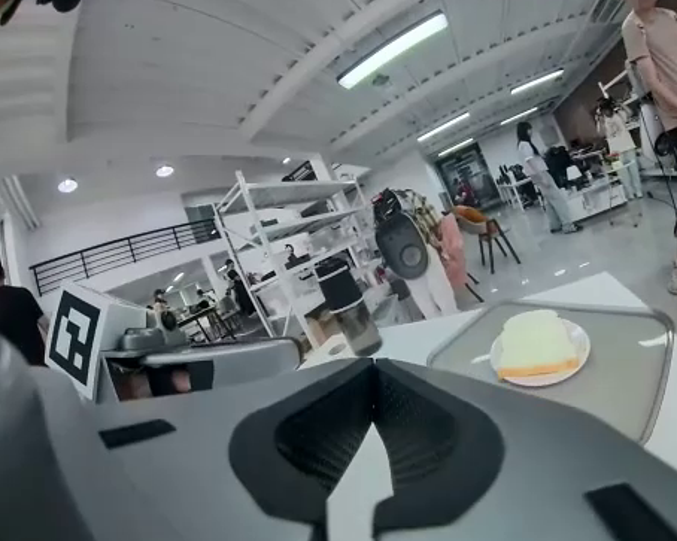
Depth ordering question: the bread seen at <539, 343> in front of the surface at <471, 231> relative to the camera? Return a boolean.
True
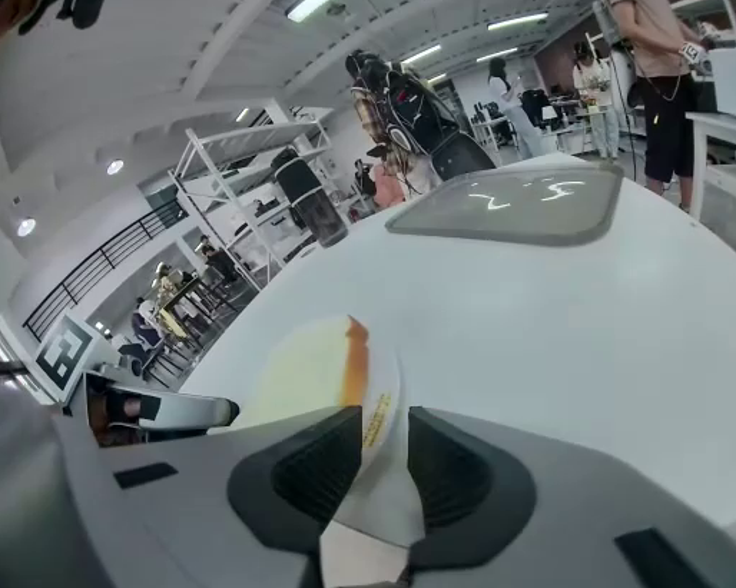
Depth ordering question: the surface at <330, 275> in front of the surface at <334, 163> relative to the camera? Return a boolean.
True
